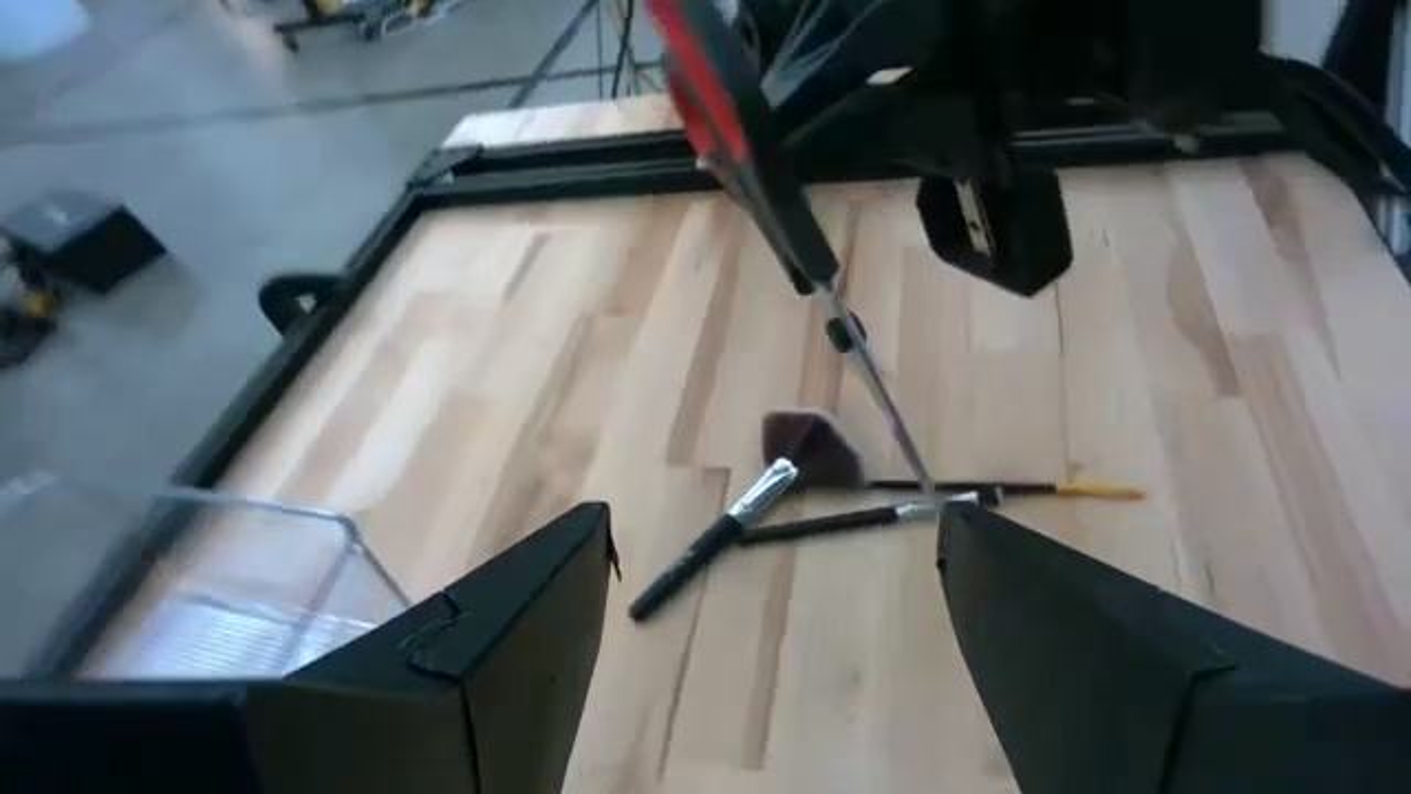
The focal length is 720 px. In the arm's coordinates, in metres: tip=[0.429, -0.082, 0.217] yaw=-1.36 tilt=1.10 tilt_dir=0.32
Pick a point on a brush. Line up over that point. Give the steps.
Brush: at (805, 466)
Going straight down, the gripper lands: below the image
Gap right in the image ≈ -0.005 m
Gap up in the image ≈ 0.178 m
Image right, in the arm's axes = (cos(yaw), sin(yaw)) = (cos(-1.36), sin(-1.36)) = (0.209, -0.978)
Image up, in the arm's axes = (-sin(yaw), cos(yaw)) = (0.978, 0.209)
Move = gap right × image right + gap up × image up = -0.005 × (0.209, -0.978) + 0.178 × (0.978, 0.209) = (0.173, 0.042) m
New position = tip + move = (0.429, -0.082) + (0.173, 0.042) = (0.602, -0.040) m
Distance to move = √(0.173² + 0.042²) = 0.178 m
Lined up before the move (within 0.02 m)? 0.178 ≥ 0.02, so no
